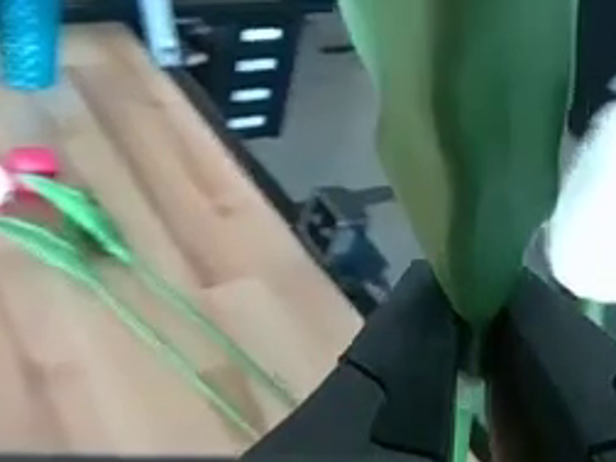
(1) Which is at less depth: point (431,455) or point (74,135)?
a. point (431,455)
b. point (74,135)
Solution: a.
(2) How far off is point (140,341) from point (74,135)?
a. 11 centimeters
b. 16 centimeters
c. 37 centimeters
d. 25 centimeters
Solution: d.
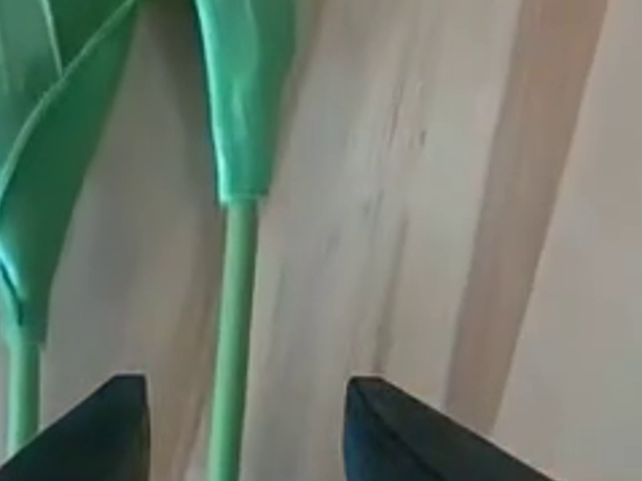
(3) Which is at less depth: point (393,436) or point (237,146)?
a. point (237,146)
b. point (393,436)
Solution: b.
(4) How far off is point (237,146) from point (393,436)?
a. 2 centimeters
b. 3 centimeters
c. 5 centimeters
d. 1 centimeter
Solution: c.
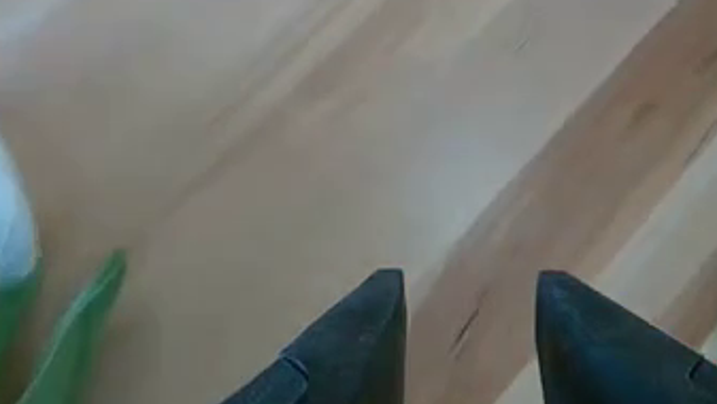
(5) Which is at less depth: point (5,226) or point (437,45)?
a. point (437,45)
b. point (5,226)
Solution: b.
(6) How far off is point (5,226) from point (205,15)?
a. 8 centimeters
b. 13 centimeters
Solution: a.
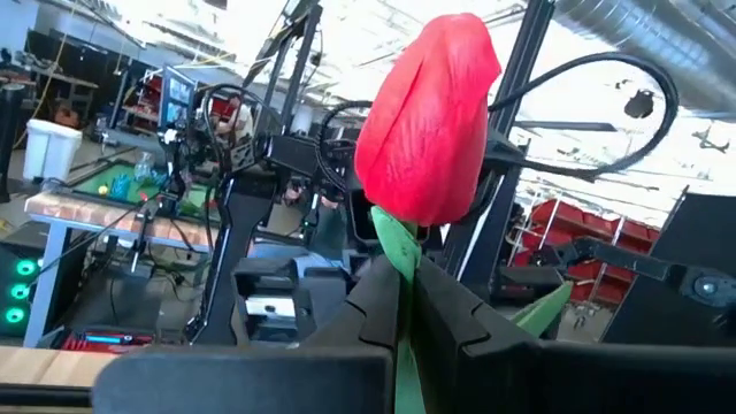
(7) Which is at less depth: point (474,32) or point (615,225)?
a. point (474,32)
b. point (615,225)
Solution: a.
(8) How far off is point (99,117) from point (477,50)?
a. 195 centimeters
b. 969 centimeters
c. 568 centimeters
d. 332 centimeters
Solution: c.
